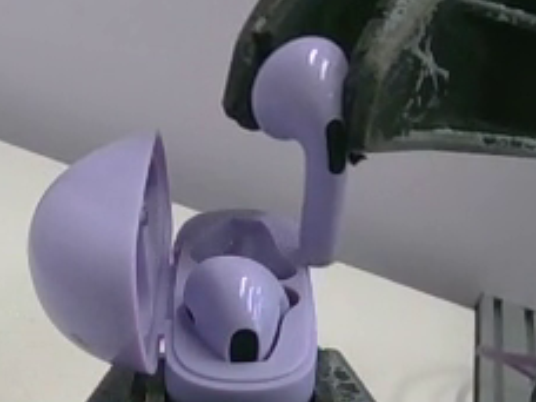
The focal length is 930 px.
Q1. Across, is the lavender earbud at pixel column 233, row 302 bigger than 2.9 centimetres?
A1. nope

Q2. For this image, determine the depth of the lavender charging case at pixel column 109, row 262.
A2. ~11.4 centimetres

